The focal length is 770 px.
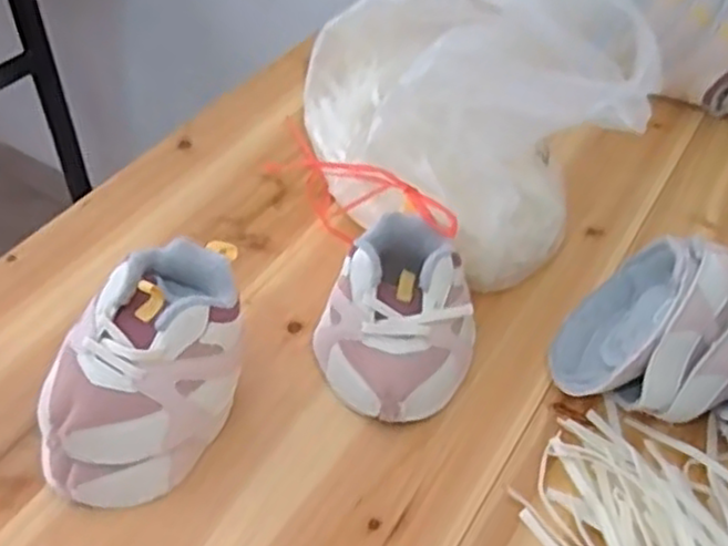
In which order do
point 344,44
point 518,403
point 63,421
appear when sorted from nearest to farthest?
point 63,421 → point 518,403 → point 344,44

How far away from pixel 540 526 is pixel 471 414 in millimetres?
84

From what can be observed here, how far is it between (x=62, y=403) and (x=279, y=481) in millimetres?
128

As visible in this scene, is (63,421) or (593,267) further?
(593,267)

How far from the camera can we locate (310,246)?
1.934 ft

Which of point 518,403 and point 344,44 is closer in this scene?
point 518,403

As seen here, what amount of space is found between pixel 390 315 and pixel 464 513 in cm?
13.0

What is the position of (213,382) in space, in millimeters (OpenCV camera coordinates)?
(-87, 64, 450)

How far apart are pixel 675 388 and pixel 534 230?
156 millimetres

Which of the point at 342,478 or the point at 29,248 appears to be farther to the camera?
the point at 29,248

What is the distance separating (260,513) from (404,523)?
82 mm

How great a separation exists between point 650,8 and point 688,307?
36.9 centimetres

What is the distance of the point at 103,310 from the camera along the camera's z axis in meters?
0.445

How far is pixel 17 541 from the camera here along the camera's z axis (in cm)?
42.8

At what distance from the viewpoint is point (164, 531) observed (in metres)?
0.432

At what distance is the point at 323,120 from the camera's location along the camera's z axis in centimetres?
66.7

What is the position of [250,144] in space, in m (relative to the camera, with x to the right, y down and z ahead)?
(-0.098, -0.111, 0.682)

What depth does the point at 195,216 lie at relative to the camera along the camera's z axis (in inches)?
24.18

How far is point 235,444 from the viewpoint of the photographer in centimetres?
46.9

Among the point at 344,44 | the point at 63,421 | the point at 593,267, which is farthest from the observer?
the point at 344,44

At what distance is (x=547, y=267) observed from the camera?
0.583 metres

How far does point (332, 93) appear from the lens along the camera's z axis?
2.235 feet

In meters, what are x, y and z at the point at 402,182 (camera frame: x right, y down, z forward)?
(0.028, -0.063, 0.546)
